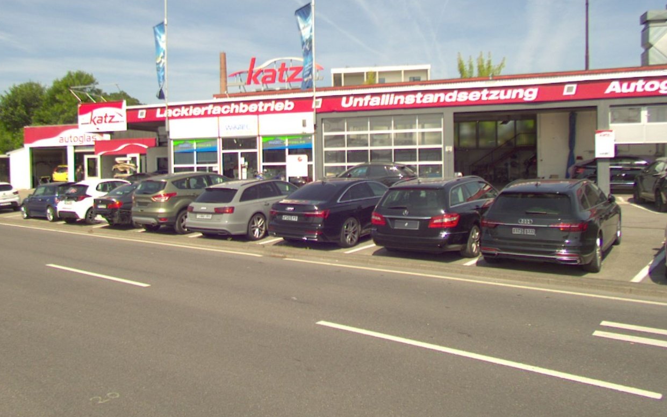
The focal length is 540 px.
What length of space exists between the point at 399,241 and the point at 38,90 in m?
54.4

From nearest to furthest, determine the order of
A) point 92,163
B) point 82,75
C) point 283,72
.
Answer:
1. point 283,72
2. point 92,163
3. point 82,75

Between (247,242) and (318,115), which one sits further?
(318,115)

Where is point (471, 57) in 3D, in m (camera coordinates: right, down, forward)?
(10.29, -11.15, 41.82)

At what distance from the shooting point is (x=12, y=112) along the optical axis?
164ft

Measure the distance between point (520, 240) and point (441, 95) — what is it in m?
15.1

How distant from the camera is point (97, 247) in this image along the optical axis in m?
11.9

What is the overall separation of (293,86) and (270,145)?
22.9 feet

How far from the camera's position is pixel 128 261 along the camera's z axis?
9776mm

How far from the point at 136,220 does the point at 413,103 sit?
13.3 metres

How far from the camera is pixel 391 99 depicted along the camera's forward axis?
23.5 metres

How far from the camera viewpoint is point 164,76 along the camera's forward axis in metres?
25.8

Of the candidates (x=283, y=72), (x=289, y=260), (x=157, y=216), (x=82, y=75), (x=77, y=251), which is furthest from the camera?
(x=82, y=75)

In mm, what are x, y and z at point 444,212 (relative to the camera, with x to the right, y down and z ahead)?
(1957, 49, 10015)

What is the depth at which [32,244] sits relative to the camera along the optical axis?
1225cm

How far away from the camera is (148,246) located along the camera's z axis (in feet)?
39.2

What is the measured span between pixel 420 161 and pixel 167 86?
12.8 meters

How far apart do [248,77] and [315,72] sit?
8.15 meters

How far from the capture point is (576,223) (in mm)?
8735

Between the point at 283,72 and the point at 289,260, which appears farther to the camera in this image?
the point at 283,72

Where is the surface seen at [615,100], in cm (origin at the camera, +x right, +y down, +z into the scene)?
(1063, -407, 2189)

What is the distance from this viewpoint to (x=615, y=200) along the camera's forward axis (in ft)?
35.6

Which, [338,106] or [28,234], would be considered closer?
[28,234]
